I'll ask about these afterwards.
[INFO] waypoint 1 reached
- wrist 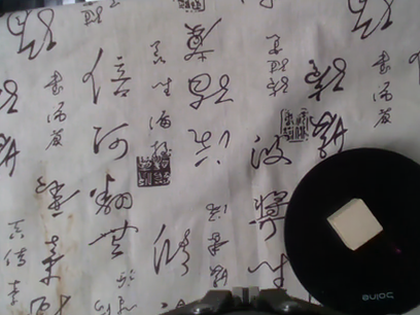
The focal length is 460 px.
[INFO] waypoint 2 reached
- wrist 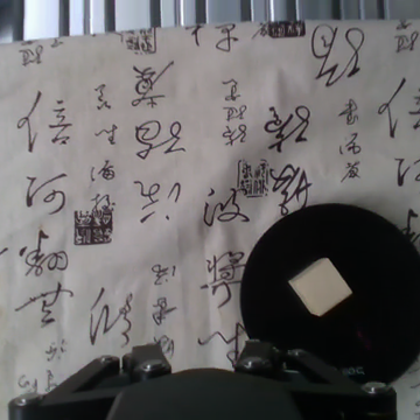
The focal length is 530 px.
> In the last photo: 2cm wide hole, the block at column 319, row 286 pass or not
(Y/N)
N
